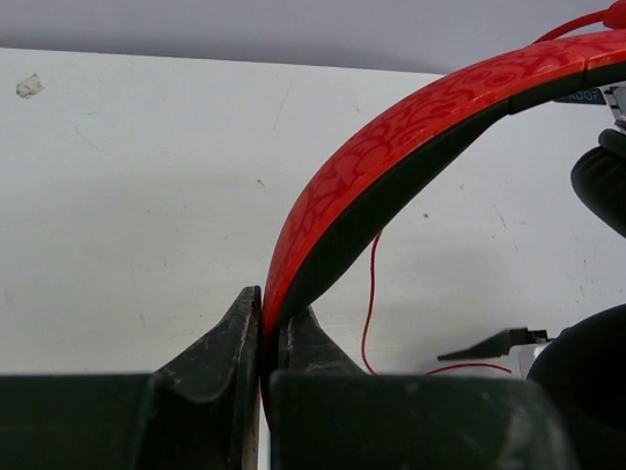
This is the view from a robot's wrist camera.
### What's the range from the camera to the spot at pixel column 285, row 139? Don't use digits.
fifty-four centimetres

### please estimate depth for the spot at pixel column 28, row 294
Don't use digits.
forty centimetres

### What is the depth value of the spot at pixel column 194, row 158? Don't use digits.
fifty centimetres

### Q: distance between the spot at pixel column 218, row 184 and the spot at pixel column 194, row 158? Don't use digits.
four centimetres

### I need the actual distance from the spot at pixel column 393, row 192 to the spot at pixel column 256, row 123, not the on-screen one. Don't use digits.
forty-seven centimetres

